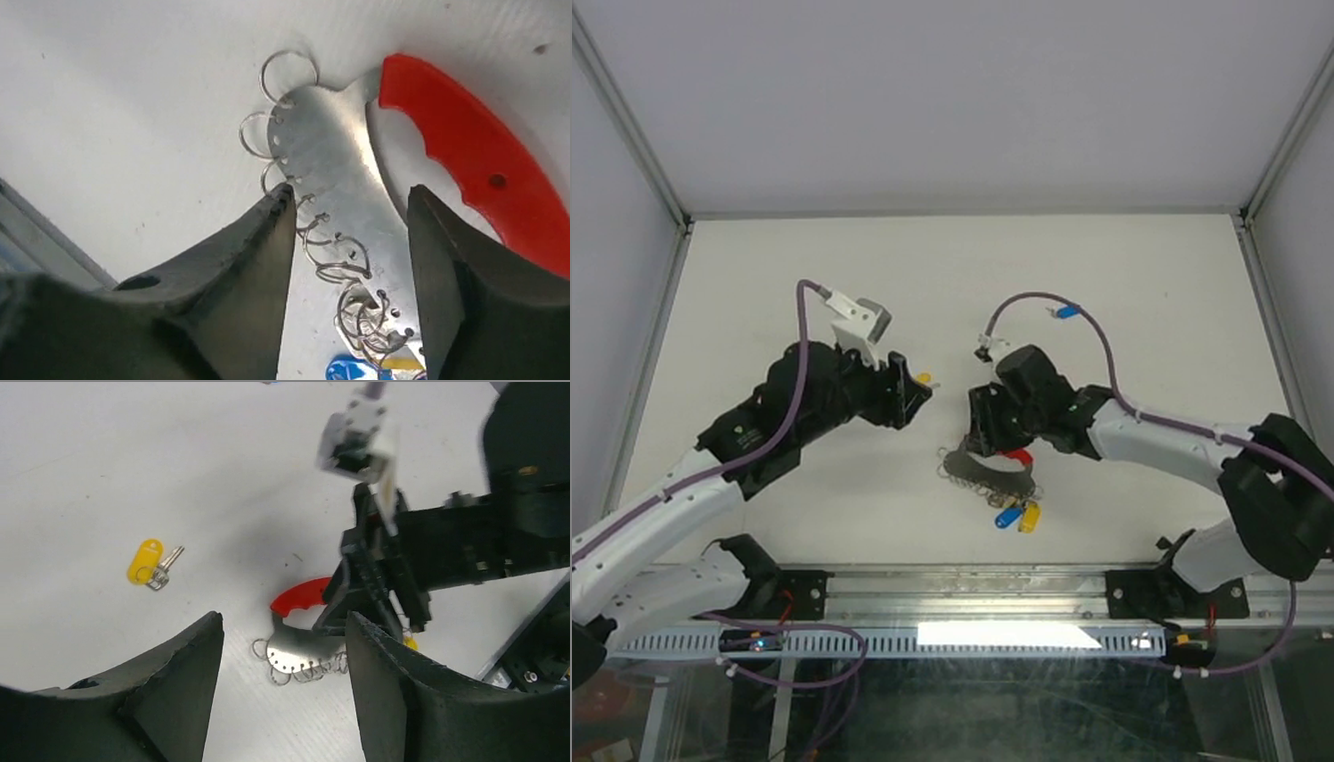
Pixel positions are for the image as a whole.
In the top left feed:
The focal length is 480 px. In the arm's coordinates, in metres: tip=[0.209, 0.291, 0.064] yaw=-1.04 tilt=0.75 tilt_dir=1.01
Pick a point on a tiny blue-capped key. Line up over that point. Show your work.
Tiny blue-capped key: at (359, 379)
Spot straight below the gripper: (396, 159)
Offset right in the picture ~ -0.015 m
Offset up in the picture ~ -0.109 m
Picture right, in the arm's axes = (cos(yaw), sin(yaw)) = (cos(-1.04), sin(-1.04)) = (0.506, -0.862)
Picture up, in the arm's axes = (-sin(yaw), cos(yaw)) = (0.862, 0.506)
Move = offset right * picture right + offset up * picture up = -0.015 * (0.506, -0.862) + (-0.109) * (0.862, 0.506) = (-0.102, -0.042) m
Goal = tip + move = (0.209, 0.291) + (-0.102, -0.042) = (0.107, 0.249) m
Distance to move = sqrt((-0.102)**2 + (-0.042)**2) = 0.110 m
Lined up before the move (within 0.02 m)? 0.110 >= 0.02, so no
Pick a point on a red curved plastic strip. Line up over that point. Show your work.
Red curved plastic strip: at (483, 166)
Spot straight below the gripper: (396, 159)
Offset right in the picture ~ 0.034 m
Offset up in the picture ~ 0.002 m
Picture right, in the arm's axes = (cos(yaw), sin(yaw)) = (cos(-1.04), sin(-1.04)) = (0.506, -0.862)
Picture up, in the arm's axes = (-sin(yaw), cos(yaw)) = (0.862, 0.506)
Move = offset right * picture right + offset up * picture up = 0.034 * (0.506, -0.862) + 0.002 * (0.862, 0.506) = (0.019, -0.028) m
Goal = tip + move = (0.209, 0.291) + (0.019, -0.028) = (0.228, 0.263) m
Distance to move = sqrt(0.019**2 + (-0.028)**2) = 0.034 m
Lined up before the move (within 0.02 m)? 0.034 >= 0.02, so no
